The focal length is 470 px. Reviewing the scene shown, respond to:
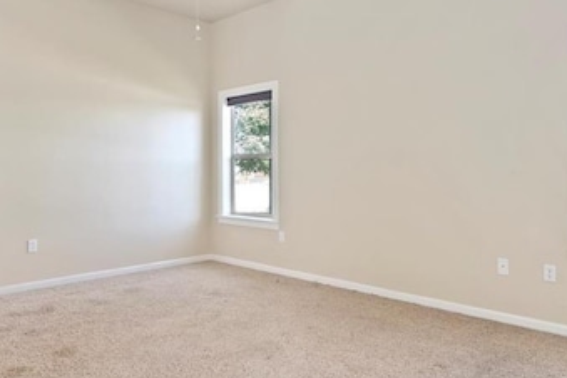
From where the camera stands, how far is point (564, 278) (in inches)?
128

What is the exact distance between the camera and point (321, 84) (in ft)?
15.1

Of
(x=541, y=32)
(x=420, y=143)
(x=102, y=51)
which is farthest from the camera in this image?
(x=102, y=51)

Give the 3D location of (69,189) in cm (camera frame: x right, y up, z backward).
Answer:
(-211, 0, -454)

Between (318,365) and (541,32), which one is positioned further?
(541,32)

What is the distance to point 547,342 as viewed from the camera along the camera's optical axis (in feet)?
10.3

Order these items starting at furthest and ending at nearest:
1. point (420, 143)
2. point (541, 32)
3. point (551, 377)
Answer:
point (420, 143) > point (541, 32) > point (551, 377)

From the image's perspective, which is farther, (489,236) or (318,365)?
(489,236)

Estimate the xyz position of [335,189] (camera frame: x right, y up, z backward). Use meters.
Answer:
(0.49, 0.00, -4.55)

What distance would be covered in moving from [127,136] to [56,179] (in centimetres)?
88

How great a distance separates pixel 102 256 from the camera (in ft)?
15.8

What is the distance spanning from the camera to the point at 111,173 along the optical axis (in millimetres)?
4844

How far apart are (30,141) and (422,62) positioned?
3577 mm

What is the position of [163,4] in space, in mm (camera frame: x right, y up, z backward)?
(-1325, 2023, -4994)

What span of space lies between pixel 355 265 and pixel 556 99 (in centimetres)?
213

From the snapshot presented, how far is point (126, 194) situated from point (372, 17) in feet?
10.0

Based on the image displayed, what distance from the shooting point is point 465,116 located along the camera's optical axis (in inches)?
145

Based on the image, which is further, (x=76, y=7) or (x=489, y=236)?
(x=76, y=7)

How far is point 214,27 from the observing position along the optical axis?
5.65 metres

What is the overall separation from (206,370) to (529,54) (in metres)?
3.00

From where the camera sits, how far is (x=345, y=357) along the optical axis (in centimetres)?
288

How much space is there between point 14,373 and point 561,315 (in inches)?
136

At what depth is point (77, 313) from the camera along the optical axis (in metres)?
3.65
